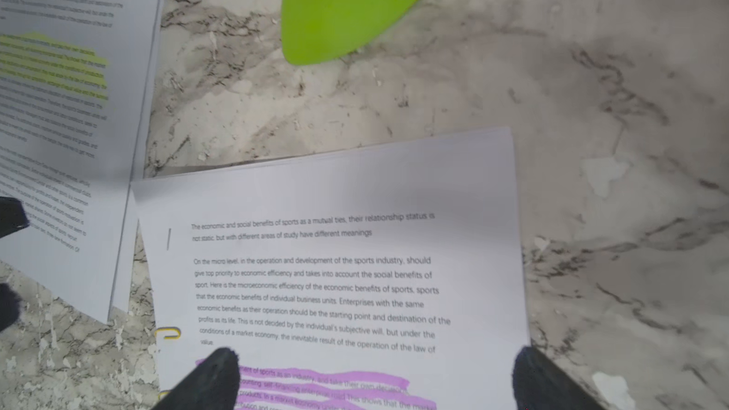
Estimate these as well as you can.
Side offset from my fingertips to the document seen at (341, 265)? [cm] Leave out the unit. Count left as positive.
=> +1.3
Looking down the gripper's axis, how far ahead of the tips is the document seen at (341, 265)? [cm] Leave out the unit.
=> 5.8
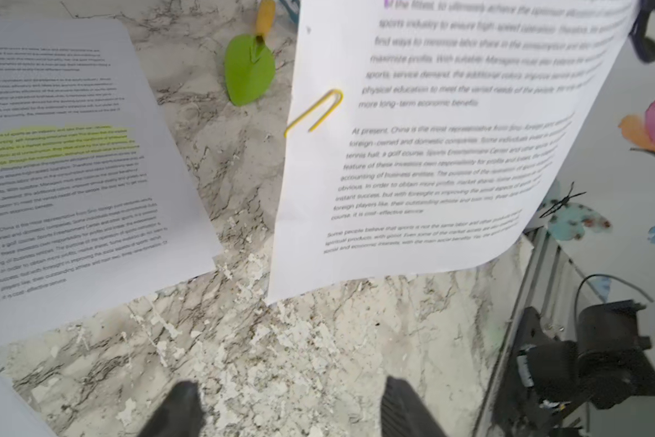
Side offset from my fingertips to the yellow paperclip seen at (334, 91)? [cm] Leave out the unit. Count left as positive.
=> -2.1
Looking down the gripper's axis, how far ahead of the tips is the yellow paperclip seen at (334, 91)? [cm] Leave out the unit.
=> 8.4
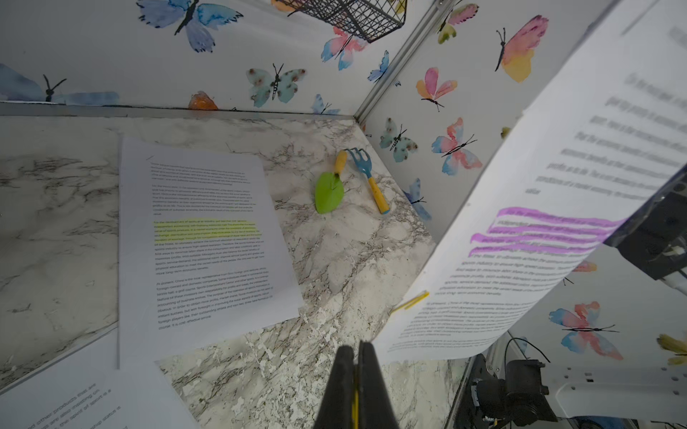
Side offset from my fingertips to the page seen at (208, 285)? [cm] Leave out the unit. Use signs: + is left.
=> +19.1
Looking down the gripper's axis, how far ahead of the tips is the page seen at (208, 285)? [cm] Leave out the unit.
=> 19.7
